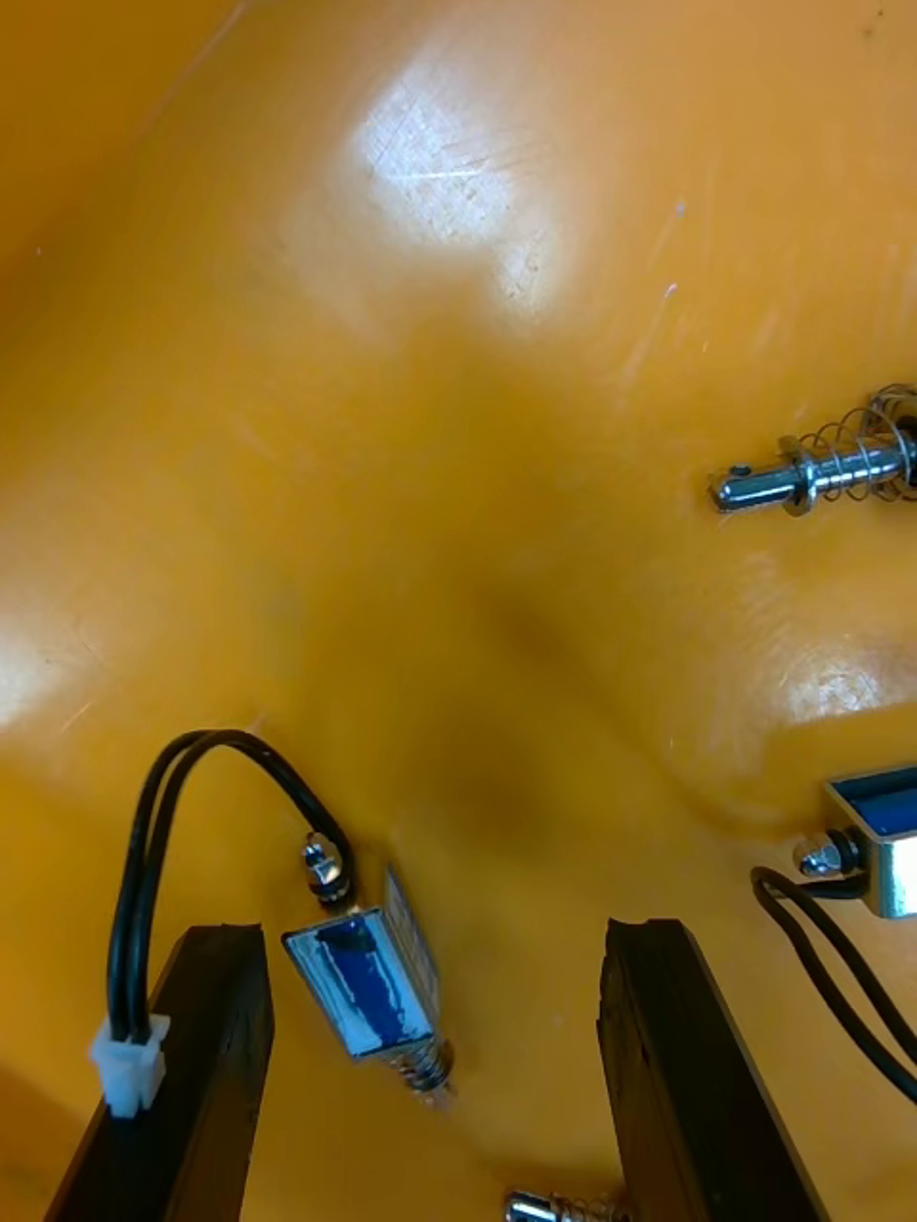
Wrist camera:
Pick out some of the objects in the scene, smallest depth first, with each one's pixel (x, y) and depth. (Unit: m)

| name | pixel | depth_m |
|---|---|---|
| small metal solenoid | [872, 449] | 0.089 |
| small metal solenoid | [870, 839] | 0.101 |
| small metal solenoid | [371, 969] | 0.109 |
| small metal solenoid | [518, 1205] | 0.137 |

